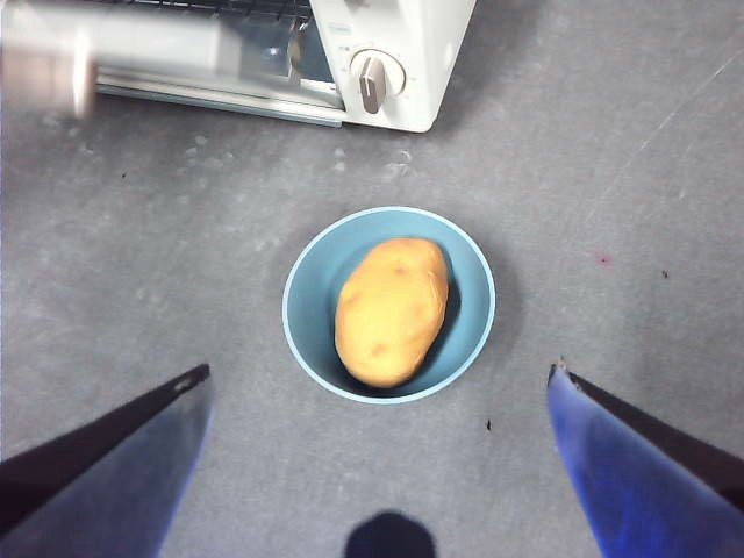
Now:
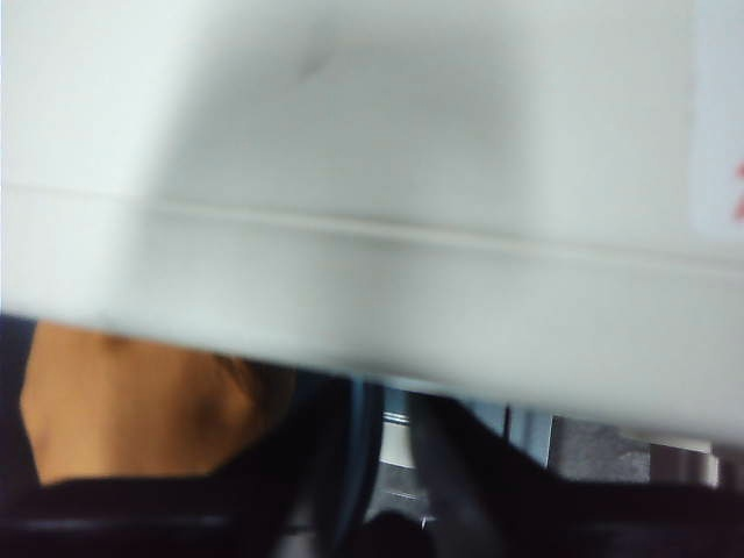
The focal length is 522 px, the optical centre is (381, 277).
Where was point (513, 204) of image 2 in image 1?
out of view
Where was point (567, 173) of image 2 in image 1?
out of view
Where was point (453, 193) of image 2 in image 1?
out of view
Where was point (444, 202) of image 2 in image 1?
out of view
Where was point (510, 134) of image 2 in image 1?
out of view
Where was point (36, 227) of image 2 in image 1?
out of view
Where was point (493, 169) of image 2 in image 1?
out of view
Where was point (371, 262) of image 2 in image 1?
out of view
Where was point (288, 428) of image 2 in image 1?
on the gripper
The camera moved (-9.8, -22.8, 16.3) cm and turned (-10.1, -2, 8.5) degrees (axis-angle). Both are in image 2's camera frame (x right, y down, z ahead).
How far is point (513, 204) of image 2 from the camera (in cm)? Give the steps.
Match in image 1: out of view, so can't triangulate
Estimated depth ~ 6.4 cm
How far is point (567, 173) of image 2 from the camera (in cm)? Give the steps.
Match in image 1: out of view, so can't triangulate
Estimated depth ~ 6.3 cm
